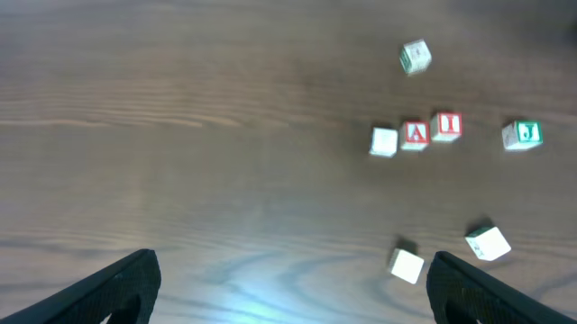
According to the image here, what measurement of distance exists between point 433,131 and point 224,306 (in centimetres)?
37.0

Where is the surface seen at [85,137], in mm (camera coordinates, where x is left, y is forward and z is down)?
(328, 464, -40)

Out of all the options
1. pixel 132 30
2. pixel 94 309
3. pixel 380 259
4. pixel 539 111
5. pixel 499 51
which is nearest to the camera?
pixel 94 309

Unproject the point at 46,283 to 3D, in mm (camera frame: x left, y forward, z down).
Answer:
(348, 414, 174)

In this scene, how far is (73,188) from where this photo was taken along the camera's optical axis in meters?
0.445

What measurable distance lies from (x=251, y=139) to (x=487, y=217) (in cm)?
34.1

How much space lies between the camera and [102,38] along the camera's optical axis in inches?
19.99

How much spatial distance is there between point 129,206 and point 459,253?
463mm

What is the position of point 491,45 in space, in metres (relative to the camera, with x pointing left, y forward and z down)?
(-0.306, 0.441, -0.178)

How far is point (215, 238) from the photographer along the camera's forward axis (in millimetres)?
409

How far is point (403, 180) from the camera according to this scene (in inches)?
15.95

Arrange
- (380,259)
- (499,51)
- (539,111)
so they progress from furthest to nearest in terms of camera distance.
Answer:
(499,51), (539,111), (380,259)

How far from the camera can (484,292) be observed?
0.224 ft

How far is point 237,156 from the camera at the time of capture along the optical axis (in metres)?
0.434

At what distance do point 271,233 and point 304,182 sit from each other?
0.084m

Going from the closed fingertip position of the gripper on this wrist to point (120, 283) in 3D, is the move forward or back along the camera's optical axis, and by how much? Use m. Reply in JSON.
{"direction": "back", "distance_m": 0.020}

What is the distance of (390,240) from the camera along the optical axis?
388mm

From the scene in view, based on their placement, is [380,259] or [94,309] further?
[380,259]

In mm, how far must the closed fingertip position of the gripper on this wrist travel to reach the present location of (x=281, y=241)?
314

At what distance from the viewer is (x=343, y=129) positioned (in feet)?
1.410

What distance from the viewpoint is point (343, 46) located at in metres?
0.462

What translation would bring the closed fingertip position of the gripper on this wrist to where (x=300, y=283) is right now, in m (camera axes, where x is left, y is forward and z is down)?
(-0.014, 0.290, 0.126)

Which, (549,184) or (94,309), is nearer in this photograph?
(94,309)

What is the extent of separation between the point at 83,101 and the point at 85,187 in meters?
0.148

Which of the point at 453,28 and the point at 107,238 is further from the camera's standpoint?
the point at 453,28

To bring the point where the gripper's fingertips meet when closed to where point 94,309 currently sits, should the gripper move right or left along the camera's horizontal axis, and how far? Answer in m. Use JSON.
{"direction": "left", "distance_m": 0.044}

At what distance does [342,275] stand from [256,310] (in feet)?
0.396
